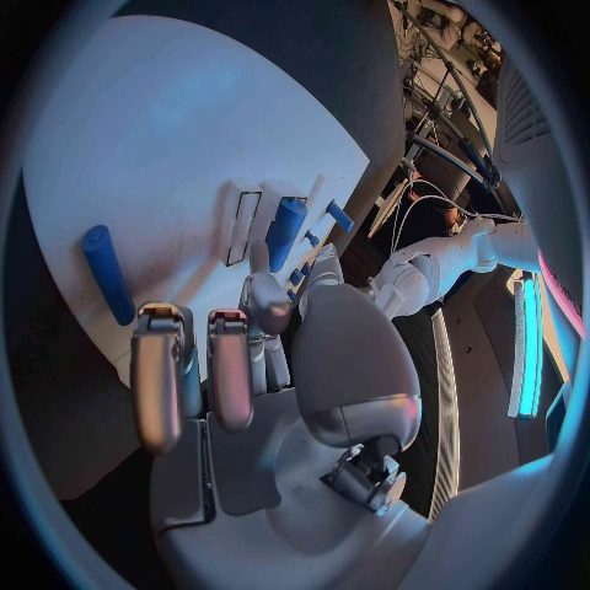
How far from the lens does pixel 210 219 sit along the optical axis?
0.335ft

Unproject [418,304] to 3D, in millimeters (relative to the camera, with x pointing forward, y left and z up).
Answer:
(270, -253, -16)

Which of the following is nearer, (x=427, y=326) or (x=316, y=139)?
(x=316, y=139)

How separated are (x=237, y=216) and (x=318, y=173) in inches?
4.32

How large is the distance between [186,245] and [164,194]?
0.036 meters

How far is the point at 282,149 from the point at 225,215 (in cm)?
5.9

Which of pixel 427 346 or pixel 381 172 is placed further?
pixel 427 346

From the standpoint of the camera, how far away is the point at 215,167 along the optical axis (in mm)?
81

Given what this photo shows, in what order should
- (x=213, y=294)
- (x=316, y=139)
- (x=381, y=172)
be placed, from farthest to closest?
(x=381, y=172) > (x=213, y=294) > (x=316, y=139)

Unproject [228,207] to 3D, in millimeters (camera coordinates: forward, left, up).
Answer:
(103, 43, 48)

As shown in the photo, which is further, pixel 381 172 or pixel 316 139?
pixel 381 172

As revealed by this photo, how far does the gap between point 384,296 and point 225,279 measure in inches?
10.66

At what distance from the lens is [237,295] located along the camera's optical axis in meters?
0.201

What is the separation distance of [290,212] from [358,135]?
15.4 cm

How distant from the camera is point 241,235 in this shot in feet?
0.397

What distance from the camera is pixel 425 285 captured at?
0.836 ft

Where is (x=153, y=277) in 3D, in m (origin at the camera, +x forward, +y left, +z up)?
(0.089, 0.092, 0.009)

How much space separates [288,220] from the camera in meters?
0.127

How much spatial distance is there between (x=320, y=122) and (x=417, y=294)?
0.289m

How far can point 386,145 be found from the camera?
0.264 metres

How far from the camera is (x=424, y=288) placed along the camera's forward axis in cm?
25.6

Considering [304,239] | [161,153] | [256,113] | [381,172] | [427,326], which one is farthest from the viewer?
[427,326]

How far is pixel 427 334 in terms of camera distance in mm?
2121
